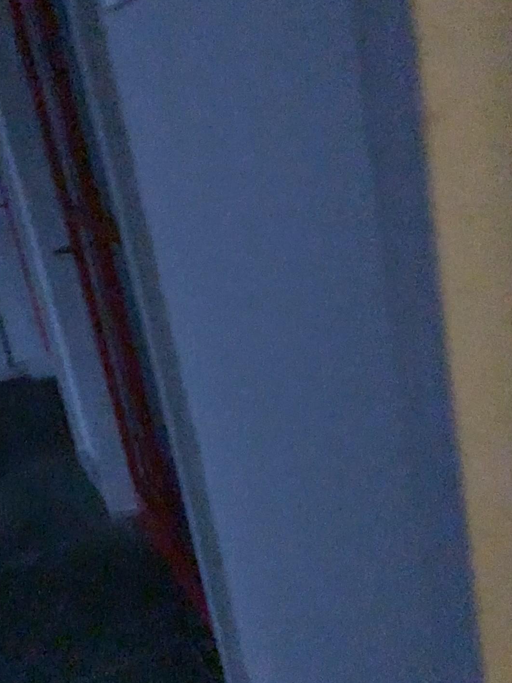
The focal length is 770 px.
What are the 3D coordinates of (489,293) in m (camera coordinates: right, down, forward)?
(0.15, -0.03, 0.49)

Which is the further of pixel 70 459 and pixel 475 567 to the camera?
pixel 70 459

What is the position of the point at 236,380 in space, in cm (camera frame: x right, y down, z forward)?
(-3, 5, 105)

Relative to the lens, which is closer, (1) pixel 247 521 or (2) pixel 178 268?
(2) pixel 178 268

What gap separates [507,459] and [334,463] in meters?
0.30

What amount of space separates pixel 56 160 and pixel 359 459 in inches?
64.4

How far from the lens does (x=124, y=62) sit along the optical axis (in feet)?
3.53

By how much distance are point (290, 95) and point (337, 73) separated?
0.08m

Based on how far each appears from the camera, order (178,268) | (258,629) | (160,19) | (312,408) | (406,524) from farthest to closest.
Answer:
1. (258,629)
2. (178,268)
3. (160,19)
4. (312,408)
5. (406,524)

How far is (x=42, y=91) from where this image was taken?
2.00 meters

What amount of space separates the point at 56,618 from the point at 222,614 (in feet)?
3.06

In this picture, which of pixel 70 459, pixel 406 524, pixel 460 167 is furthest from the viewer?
pixel 70 459

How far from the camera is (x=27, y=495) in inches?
118

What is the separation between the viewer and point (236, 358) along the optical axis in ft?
3.34

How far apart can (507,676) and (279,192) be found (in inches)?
18.0

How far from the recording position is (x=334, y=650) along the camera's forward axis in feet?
3.27

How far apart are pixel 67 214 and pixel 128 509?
42.9 inches

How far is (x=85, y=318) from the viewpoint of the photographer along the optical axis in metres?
2.41

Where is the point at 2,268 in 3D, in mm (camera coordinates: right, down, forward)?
(-1381, -398, 4168)

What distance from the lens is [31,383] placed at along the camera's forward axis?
4267 mm

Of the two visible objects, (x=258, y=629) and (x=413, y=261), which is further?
(x=258, y=629)

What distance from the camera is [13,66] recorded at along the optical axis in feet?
7.22

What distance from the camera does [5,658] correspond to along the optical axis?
2.13 m
